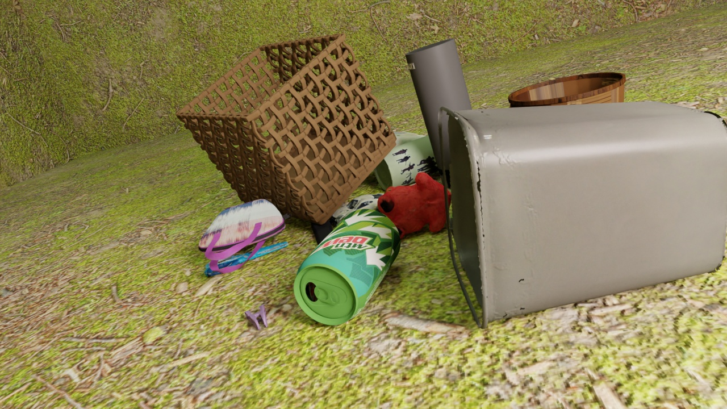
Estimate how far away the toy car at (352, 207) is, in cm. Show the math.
Edges: (332, 214), (380, 196)
Actual span parallel to the image plane: about 8.6 cm
Span in pixels = sqrt((380 - 332)^2 + (214 - 196)^2) = 51 px
Focal length: about 520 px
Distance from the camera = focal length * actual span / span in pixels = 520 * 8.6 / 51 = 87.7 cm
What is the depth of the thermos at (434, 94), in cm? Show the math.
Edges: (407, 52), (441, 168)
Actual span parallel to the image plane: about 20.3 cm
Span in pixels = sqrt((441 - 407)^2 + (168 - 52)^2) = 121 px
Distance from the camera = focal length * actual span / span in pixels = 520 * 20.3 / 121 = 87.2 cm
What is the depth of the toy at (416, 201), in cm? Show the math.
Edges: (377, 204), (445, 204)
Actual span parallel to the image plane: about 9.9 cm
Span in pixels = 445 - 377 = 68 px
Distance from the camera = focal length * actual span / span in pixels = 520 * 9.9 / 68 = 75.7 cm
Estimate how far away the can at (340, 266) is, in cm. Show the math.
Edges: (390, 220), (307, 314)
Actual span parallel to the image plane: about 14.7 cm
Span in pixels = sqrt((390 - 307)^2 + (314 - 220)^2) = 125 px
Distance from the camera = focal length * actual span / span in pixels = 520 * 14.7 / 125 = 61.2 cm
